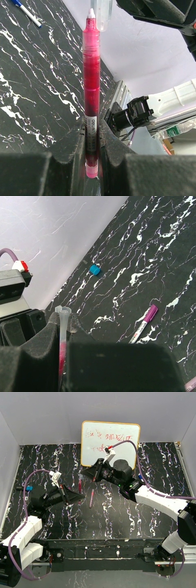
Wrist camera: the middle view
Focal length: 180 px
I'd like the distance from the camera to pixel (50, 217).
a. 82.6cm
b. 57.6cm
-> b
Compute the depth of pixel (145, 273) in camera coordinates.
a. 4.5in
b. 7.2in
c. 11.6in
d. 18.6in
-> d
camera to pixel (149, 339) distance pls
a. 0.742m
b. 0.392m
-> b
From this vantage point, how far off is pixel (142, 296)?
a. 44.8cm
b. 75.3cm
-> a
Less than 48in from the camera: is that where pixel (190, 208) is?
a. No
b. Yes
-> b
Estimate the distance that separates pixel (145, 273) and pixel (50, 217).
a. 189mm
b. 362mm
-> b
